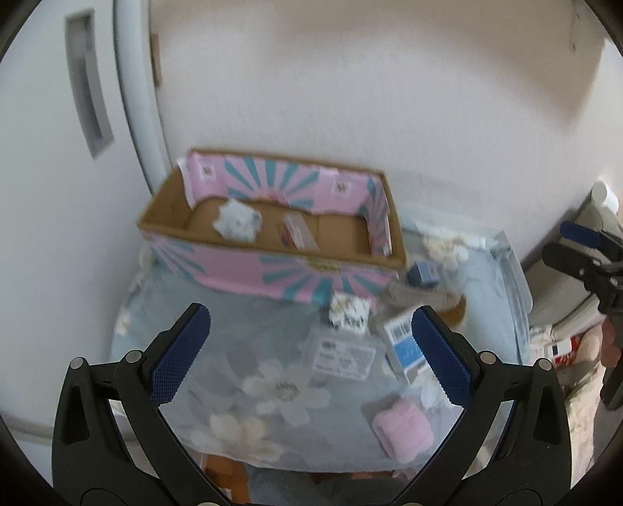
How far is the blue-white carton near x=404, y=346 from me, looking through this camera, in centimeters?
Approximately 28.0 centimeters.

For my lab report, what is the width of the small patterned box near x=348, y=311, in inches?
Approximately 2.0 inches.

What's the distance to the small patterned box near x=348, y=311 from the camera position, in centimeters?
Approximately 29.4 centimeters.

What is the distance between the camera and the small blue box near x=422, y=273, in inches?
Approximately 13.2 inches.

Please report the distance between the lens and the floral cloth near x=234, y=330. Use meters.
Approximately 0.290 meters.

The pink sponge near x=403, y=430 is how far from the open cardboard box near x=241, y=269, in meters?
Approximately 0.296 meters.

